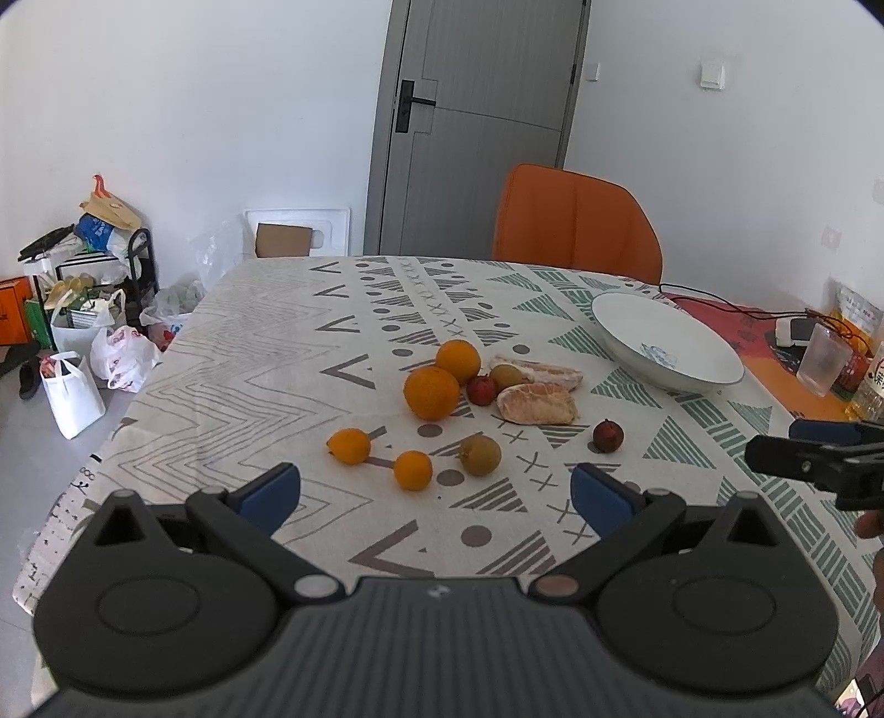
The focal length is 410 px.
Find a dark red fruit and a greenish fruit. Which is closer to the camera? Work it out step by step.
Dark red fruit: at (608, 435), depth ≈ 29.3 cm
Greenish fruit: at (481, 454), depth ≈ 25.8 cm
Comparison: 25.8 < 29.3
Closer to the camera: greenish fruit
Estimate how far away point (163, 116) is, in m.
1.17
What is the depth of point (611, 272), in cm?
93.9
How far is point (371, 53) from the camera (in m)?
1.27
